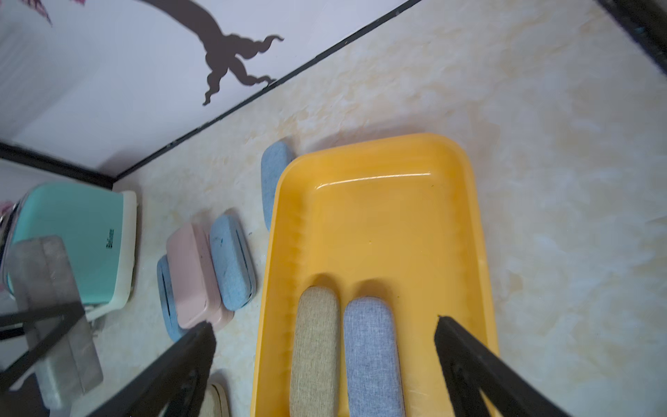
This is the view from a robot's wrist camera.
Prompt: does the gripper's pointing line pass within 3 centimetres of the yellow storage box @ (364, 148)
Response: No.

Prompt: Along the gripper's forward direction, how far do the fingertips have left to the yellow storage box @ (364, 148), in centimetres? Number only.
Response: 25.2

